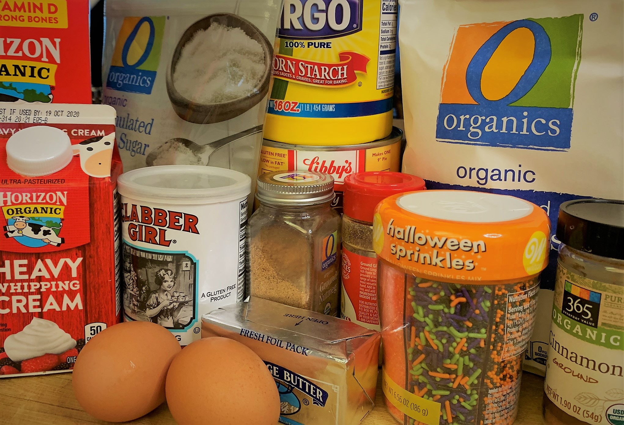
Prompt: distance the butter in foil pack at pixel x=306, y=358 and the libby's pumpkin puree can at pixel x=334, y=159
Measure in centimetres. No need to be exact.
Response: About 12 centimeters.

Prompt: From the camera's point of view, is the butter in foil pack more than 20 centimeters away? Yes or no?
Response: Yes.

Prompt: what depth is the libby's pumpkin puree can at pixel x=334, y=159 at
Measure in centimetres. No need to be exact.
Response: About 40 centimeters.

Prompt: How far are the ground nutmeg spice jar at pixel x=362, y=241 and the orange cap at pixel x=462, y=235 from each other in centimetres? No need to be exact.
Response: About 8 centimeters.

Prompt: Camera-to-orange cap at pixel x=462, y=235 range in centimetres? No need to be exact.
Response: About 30 centimeters.

